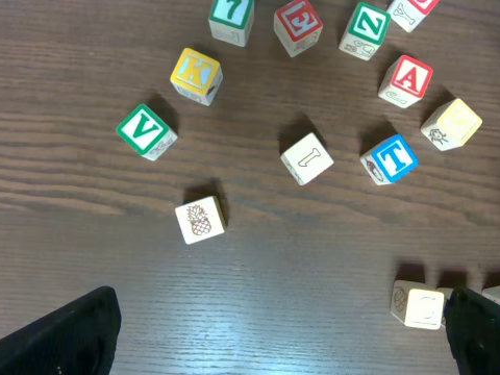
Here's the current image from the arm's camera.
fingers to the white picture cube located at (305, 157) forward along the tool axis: 0.180 meters
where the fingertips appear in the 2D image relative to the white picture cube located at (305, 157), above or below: below
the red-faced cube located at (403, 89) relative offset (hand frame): right by 0.102 meters, up by 0.023 meters, forward by 0.214 meters
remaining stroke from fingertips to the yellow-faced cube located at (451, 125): 0.204 meters
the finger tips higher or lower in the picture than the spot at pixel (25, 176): lower
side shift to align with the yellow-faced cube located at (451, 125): right by 0.143 meters
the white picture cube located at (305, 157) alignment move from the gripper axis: right by 0.021 meters, down by 0.024 meters
